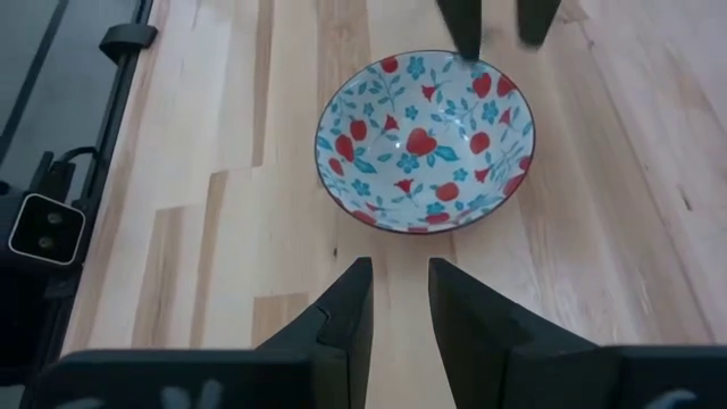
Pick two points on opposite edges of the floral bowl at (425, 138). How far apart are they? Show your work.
Actual size ≈ 11.9 cm
Edges: (316, 142), (534, 142)
Size in the image = 534 - 316 = 218 px
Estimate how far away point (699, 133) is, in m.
0.231
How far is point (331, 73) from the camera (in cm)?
30.9
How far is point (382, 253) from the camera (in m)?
0.239
